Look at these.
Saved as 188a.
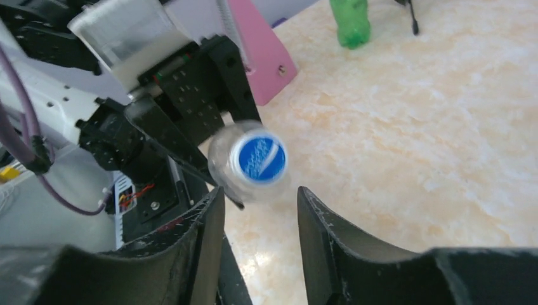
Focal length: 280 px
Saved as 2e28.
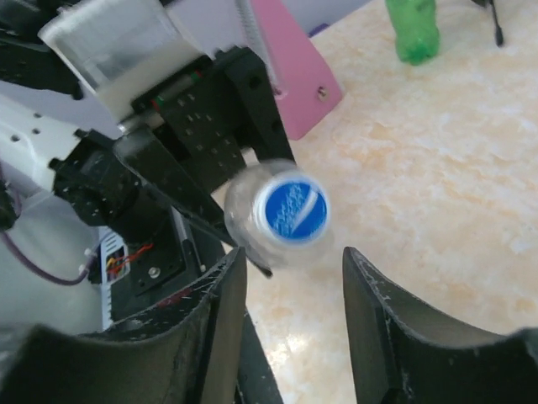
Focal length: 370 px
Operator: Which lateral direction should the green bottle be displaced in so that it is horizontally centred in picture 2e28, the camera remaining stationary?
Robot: Left
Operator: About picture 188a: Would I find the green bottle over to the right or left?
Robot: Right
